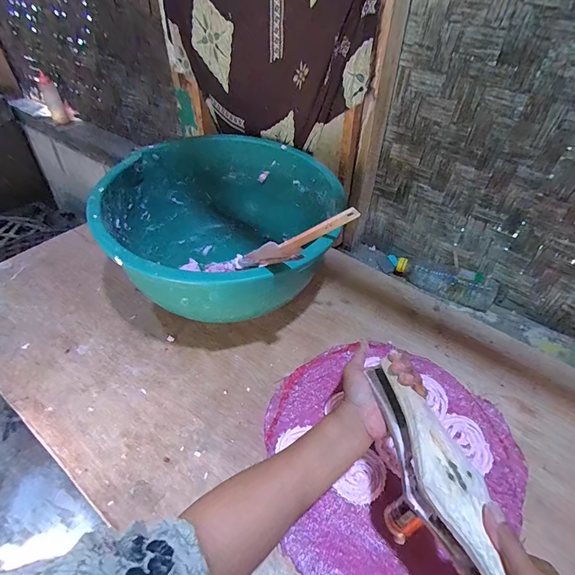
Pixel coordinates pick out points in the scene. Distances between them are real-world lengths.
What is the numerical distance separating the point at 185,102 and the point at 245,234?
47.8cm

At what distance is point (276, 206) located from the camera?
855mm

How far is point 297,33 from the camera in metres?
0.660

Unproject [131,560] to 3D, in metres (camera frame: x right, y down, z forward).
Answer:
(-0.113, 0.197, 0.260)

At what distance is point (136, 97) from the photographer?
4.492 ft

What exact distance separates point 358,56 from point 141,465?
0.740 meters

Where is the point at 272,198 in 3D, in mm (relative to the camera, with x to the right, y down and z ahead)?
(-36, -212, 854)

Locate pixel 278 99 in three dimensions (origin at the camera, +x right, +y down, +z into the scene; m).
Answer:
(-0.019, -0.404, 0.773)

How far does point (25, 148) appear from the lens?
1.992 metres

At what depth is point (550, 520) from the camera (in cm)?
47.4

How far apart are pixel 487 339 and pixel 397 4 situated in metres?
0.607

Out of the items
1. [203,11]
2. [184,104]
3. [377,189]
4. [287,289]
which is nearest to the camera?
[287,289]

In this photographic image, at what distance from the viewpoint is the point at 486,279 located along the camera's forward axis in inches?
31.91

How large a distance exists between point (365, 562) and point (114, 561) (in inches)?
12.11

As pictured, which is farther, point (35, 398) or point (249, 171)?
point (249, 171)

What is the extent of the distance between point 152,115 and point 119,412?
1.163m

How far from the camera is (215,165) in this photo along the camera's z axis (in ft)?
2.769

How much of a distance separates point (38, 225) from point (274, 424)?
1491mm

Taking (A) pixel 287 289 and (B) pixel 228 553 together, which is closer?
(B) pixel 228 553

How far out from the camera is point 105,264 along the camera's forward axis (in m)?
0.763

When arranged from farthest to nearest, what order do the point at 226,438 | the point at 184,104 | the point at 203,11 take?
1. the point at 184,104
2. the point at 203,11
3. the point at 226,438

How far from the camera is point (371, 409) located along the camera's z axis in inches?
17.17

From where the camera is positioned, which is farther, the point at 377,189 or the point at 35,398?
the point at 377,189
